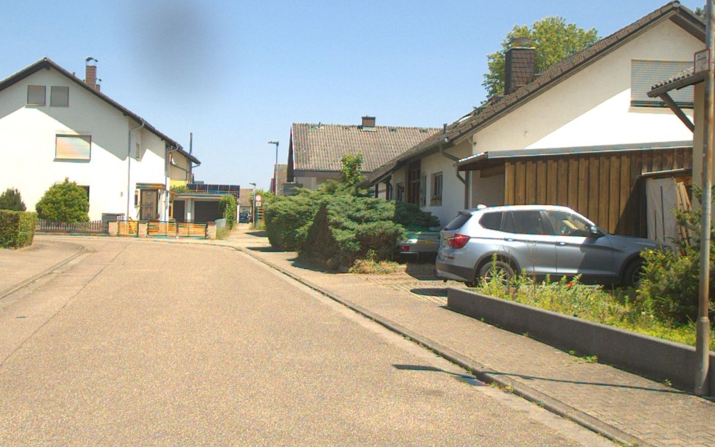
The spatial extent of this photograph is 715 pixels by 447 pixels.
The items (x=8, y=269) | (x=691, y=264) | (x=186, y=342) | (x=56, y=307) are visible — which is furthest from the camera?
(x=8, y=269)

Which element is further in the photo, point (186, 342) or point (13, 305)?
point (13, 305)

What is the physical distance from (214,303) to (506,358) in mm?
6187

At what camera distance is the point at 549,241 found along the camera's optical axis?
15.9 m

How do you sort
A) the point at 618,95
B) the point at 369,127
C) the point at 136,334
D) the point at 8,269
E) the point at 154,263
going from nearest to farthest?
the point at 136,334
the point at 8,269
the point at 618,95
the point at 154,263
the point at 369,127

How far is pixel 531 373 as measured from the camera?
8.48 metres

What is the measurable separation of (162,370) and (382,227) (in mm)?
14318

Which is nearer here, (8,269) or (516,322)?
(516,322)

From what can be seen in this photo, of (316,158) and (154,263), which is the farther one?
(316,158)

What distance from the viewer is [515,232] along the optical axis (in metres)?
16.0

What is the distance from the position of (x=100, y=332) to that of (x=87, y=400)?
155 inches

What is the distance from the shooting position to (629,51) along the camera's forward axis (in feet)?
74.7

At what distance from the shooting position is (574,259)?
52.2 ft

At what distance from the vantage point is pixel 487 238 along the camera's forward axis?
15886 millimetres

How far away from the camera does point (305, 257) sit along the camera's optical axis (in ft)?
90.1

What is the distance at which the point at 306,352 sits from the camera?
373 inches

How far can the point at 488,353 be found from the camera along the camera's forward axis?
9.77m

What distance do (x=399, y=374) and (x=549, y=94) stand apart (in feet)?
51.7

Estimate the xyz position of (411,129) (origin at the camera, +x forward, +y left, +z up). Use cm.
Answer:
(5670, -362, 610)

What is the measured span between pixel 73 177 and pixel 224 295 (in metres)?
35.0

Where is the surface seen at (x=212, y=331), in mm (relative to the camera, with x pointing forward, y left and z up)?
(10841, 1891, -1338)

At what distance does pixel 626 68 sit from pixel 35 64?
115 ft

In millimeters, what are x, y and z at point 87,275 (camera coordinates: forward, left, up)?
(19650, 6414, -1178)
